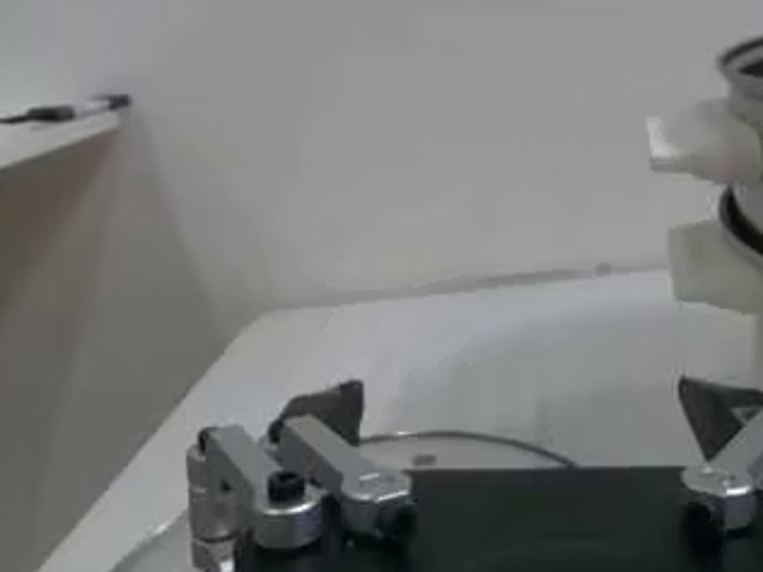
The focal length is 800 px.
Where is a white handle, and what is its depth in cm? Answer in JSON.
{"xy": [703, 143], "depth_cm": 32.2}
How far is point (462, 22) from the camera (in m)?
0.669
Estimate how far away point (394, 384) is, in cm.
57.4
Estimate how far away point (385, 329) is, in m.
0.665
